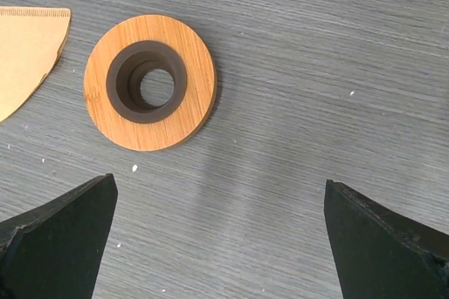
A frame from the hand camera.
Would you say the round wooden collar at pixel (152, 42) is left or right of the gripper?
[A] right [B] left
B
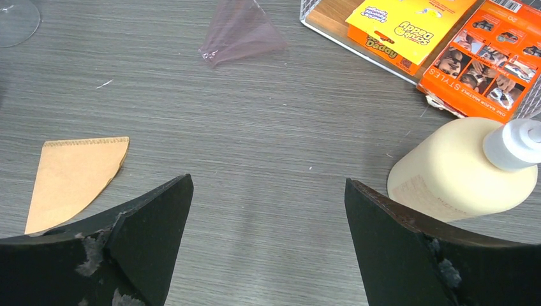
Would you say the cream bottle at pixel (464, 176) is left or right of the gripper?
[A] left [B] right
B
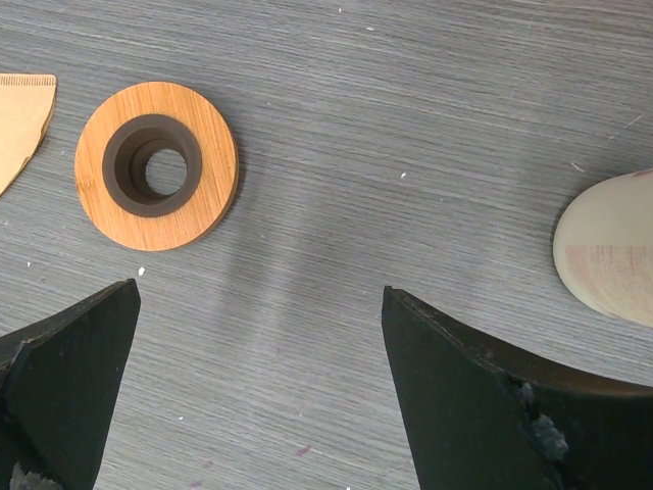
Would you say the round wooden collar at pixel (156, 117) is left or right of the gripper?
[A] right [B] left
B
